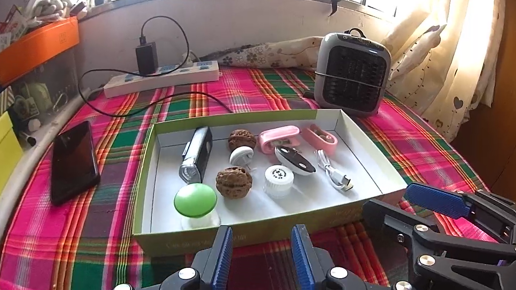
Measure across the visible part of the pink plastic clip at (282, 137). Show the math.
Real size ≈ 4.7 cm
Endpoints: (259, 144), (299, 133)
Size in pixels = √((299 - 259)² + (144 - 133)²) = 41 px
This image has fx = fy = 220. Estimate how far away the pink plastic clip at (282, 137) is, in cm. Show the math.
Distance = focal length × real size / size in pixels = 220 × 4.7 / 41 = 25.2 cm
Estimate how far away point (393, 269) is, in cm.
15.6
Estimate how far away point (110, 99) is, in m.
0.360
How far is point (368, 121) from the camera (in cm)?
33.5
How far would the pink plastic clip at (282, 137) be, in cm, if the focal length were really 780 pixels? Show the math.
Distance = focal length × real size / size in pixels = 780 × 4.7 / 41 = 89.4 cm
